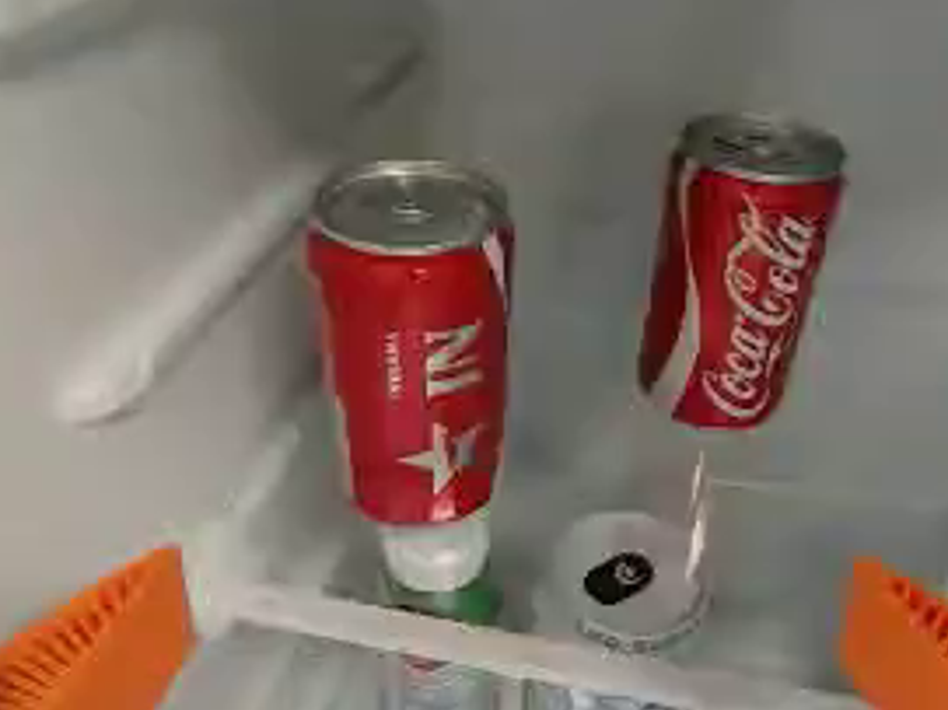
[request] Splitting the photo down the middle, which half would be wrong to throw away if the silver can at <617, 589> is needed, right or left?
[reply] right
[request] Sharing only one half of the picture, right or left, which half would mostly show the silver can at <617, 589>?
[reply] right
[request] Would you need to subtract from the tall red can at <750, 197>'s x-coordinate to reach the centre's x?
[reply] yes
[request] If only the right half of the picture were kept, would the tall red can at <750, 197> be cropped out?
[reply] no
